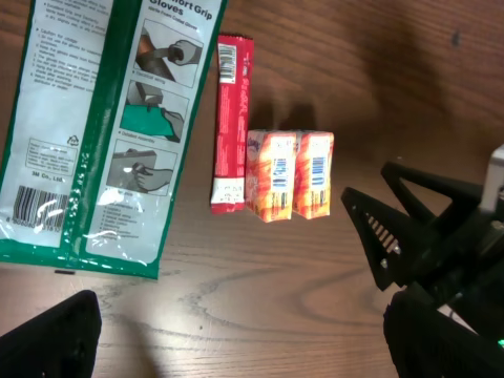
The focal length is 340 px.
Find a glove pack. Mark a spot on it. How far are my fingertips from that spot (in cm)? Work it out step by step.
Where the fingertips would meet: at (236, 310), depth ≈ 9.5 cm
Glove pack: at (90, 125), depth ≈ 26.4 cm
Forward = object depth - fingertip depth = 26.4 - 9.5 = 16.9 cm
Right of the fingertips ≈ -11.5 cm
Down from the fingertips ≈ -8.4 cm
Total distance = √(forward² + right² + down²) = √(16.9² + (-11.5)² + (-8.4)²) = 22.1 cm
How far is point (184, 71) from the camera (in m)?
0.28
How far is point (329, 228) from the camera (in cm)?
36.9
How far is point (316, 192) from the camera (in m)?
0.29
